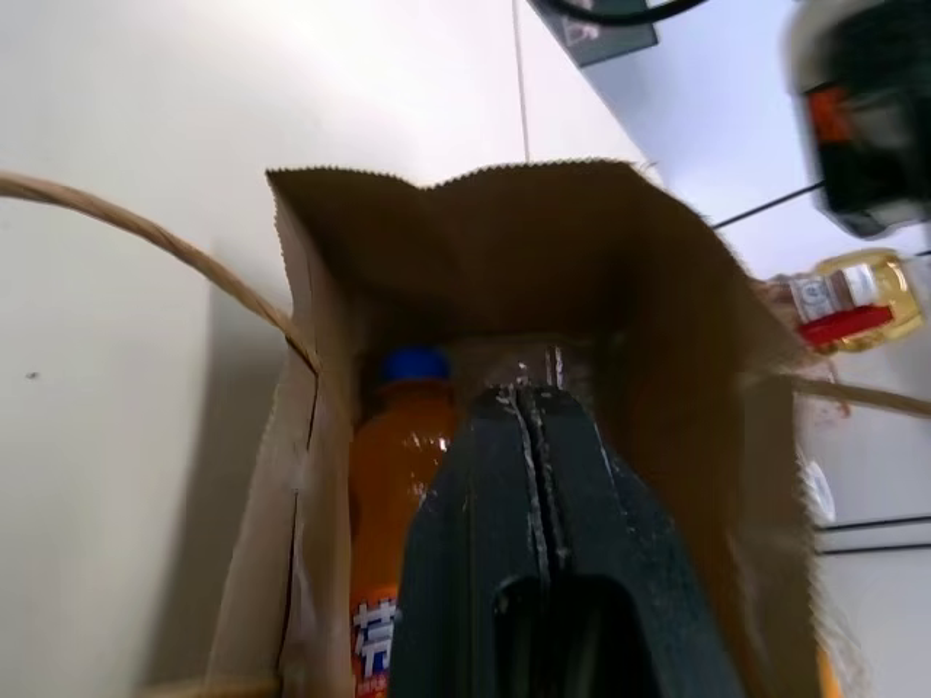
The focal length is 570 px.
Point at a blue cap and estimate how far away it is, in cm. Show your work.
Location: (415, 364)
Endpoints: (383, 364), (446, 362)
Size in the image = sqrt((446 - 383)**2 + (364 - 362)**2) = 63 px
Real size ~ 2.1 cm
Depth = focal length * real size / size in the image = 570 * 2.1 / 63 = 19.0 cm
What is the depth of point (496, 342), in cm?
20.4
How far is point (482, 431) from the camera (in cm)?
7.4
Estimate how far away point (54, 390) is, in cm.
15.8
